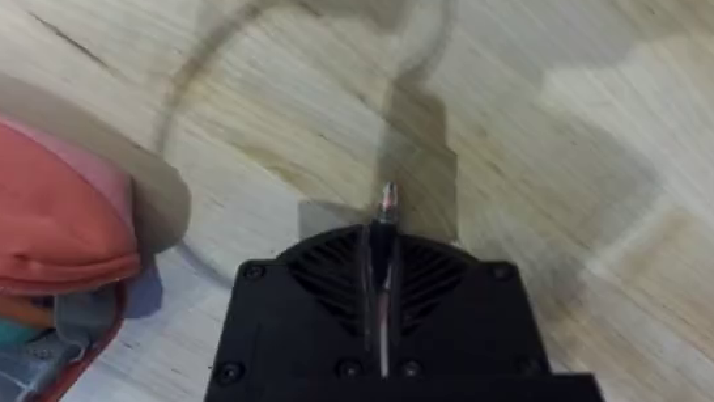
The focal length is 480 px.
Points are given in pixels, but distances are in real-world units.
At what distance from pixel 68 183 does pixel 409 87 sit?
130 mm

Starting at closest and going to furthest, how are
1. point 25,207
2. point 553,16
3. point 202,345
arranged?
point 25,207 → point 553,16 → point 202,345

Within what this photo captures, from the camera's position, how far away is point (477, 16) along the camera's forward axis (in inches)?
6.86

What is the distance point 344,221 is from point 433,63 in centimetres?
7.4

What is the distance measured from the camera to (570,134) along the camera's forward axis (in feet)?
0.618

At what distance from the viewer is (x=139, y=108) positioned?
192mm

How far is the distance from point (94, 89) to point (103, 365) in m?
0.135

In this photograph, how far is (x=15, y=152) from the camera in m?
0.161

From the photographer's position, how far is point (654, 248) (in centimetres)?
20.5

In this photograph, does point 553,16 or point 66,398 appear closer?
point 553,16

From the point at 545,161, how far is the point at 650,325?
10.0cm

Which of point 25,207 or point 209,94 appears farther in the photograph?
point 209,94

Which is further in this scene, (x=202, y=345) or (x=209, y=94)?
(x=202, y=345)

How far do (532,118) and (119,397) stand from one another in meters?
0.237

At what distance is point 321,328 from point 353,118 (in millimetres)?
88

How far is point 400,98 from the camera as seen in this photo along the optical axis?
18.6cm

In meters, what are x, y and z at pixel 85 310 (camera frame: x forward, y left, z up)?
(0.178, 0.099, -0.040)

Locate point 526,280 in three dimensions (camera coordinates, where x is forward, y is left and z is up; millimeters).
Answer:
(213, -76, -36)

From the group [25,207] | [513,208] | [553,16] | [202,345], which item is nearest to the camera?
[25,207]

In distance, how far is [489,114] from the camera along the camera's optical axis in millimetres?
187

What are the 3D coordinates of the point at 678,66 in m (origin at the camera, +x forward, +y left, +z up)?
(0.178, -0.123, 0.052)

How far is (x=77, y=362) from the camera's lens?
178mm

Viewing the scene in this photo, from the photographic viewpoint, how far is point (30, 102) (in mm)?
192
